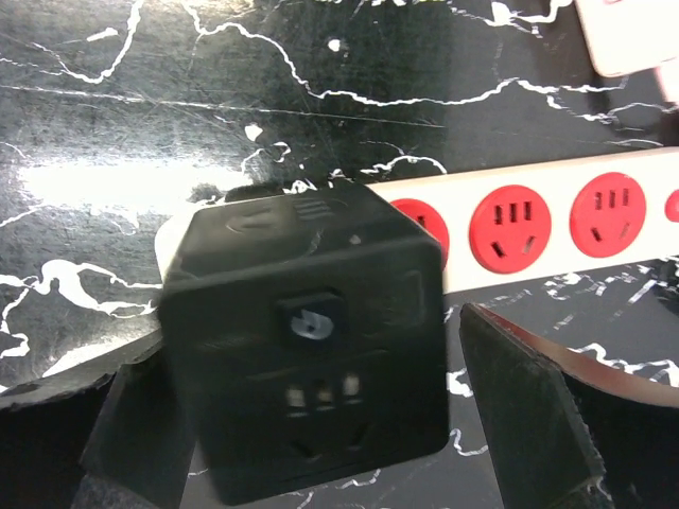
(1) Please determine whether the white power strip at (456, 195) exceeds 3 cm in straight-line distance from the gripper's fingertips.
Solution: Yes.
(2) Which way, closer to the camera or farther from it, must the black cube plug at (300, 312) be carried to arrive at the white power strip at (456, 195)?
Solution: farther
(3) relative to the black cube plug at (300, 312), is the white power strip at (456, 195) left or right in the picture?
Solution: right
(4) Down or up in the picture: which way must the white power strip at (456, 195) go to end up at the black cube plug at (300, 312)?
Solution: down
